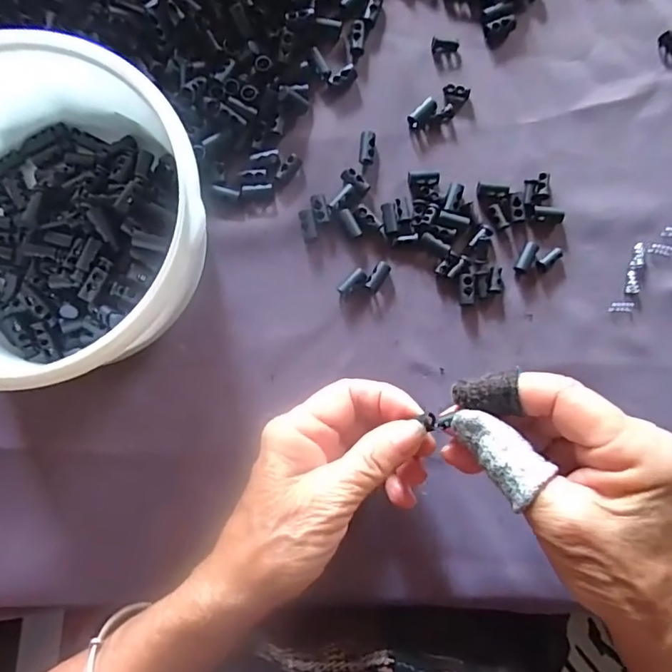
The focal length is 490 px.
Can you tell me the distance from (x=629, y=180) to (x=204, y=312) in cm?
27.1

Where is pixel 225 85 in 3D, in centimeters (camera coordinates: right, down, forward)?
(-6.4, -14.6, 28.7)

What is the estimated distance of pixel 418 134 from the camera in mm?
305

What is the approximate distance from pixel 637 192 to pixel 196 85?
0.271 m

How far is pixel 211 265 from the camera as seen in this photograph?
11.48 inches

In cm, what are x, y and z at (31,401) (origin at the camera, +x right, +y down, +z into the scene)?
(-17.6, 3.8, 28.6)

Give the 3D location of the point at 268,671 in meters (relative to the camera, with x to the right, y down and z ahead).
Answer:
(-0.036, 0.179, 0.263)

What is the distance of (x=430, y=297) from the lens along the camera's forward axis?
29.6cm

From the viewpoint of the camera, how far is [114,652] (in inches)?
9.04

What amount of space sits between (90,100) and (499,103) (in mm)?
241

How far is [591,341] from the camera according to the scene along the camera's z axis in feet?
0.967

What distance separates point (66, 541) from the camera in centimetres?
28.3

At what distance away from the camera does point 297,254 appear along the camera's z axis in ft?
0.980

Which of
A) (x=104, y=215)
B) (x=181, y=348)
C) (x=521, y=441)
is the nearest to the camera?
(x=521, y=441)

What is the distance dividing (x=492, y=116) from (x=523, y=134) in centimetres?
2.2

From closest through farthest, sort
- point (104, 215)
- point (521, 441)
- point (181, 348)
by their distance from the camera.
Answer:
point (521, 441)
point (104, 215)
point (181, 348)

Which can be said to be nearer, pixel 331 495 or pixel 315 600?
pixel 331 495

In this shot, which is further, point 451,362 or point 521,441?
point 451,362

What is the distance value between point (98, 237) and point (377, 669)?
0.930ft

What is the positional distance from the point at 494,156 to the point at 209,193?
0.570 feet

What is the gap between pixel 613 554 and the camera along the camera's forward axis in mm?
186

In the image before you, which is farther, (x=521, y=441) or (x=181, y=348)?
(x=181, y=348)

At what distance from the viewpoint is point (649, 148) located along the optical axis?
305mm
